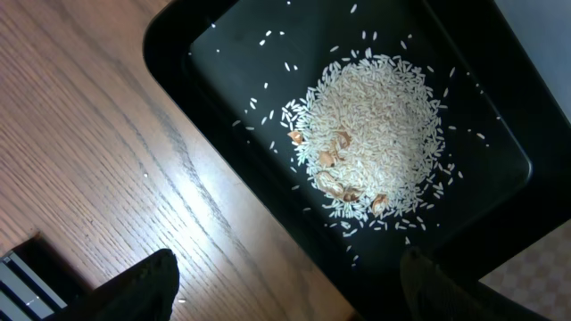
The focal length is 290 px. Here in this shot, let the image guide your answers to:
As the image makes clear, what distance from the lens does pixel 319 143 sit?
0.730 feet

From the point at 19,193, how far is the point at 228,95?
192 millimetres

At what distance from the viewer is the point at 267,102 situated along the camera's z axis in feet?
0.717

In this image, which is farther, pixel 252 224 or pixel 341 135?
pixel 252 224

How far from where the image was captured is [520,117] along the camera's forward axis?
0.210 meters

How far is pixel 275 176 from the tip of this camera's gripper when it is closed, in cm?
13.7

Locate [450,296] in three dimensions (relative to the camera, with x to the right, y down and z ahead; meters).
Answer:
(0.037, 0.031, 0.065)

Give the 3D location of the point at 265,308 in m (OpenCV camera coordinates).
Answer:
(-0.020, 0.132, 0.259)

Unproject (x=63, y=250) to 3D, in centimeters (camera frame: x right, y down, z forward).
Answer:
(-19.2, 7.6, 24.5)

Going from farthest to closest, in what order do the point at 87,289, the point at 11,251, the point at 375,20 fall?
the point at 87,289 → the point at 11,251 → the point at 375,20

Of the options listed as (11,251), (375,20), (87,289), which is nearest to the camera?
(375,20)

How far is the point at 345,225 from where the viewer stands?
0.781ft

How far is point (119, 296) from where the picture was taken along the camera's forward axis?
66 millimetres

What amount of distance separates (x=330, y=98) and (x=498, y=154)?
0.462 ft

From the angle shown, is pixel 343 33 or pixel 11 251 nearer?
pixel 343 33

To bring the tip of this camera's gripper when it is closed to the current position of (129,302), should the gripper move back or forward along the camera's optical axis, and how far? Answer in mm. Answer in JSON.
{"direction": "back", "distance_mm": 25}

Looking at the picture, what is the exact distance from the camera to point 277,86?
0.710 ft

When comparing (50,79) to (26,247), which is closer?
(50,79)

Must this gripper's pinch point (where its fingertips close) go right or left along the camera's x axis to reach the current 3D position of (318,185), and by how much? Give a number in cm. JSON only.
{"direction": "right", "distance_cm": 2.5}

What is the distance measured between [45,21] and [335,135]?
8.94 inches

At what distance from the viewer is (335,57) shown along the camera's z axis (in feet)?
0.696

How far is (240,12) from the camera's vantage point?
0.206 meters

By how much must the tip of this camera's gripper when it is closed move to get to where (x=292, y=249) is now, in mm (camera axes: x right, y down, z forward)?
(4, 41, 152)

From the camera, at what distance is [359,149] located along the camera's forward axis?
0.222m

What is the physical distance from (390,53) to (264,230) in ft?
0.557

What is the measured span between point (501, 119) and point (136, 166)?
0.288 m

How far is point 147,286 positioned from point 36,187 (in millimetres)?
229
